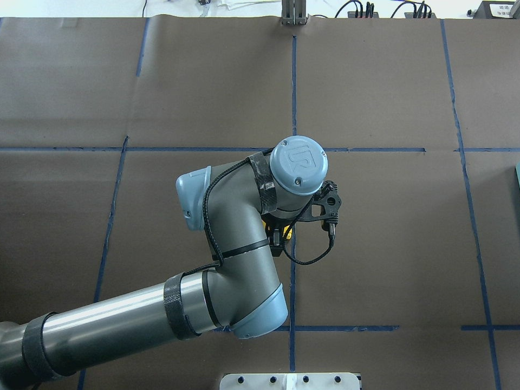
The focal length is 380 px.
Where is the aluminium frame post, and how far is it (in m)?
(287, 9), 0.987 m
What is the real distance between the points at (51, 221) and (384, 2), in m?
1.111
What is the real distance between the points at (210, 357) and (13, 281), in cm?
44.3
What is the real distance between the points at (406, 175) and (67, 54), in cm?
92.0
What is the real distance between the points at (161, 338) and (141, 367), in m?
0.345
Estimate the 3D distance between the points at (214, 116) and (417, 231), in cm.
55.1
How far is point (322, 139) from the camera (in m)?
0.909
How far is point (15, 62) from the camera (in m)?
0.981
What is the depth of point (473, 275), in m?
0.795
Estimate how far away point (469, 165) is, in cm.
89.0
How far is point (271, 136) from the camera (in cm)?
91.1
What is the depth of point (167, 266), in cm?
79.7
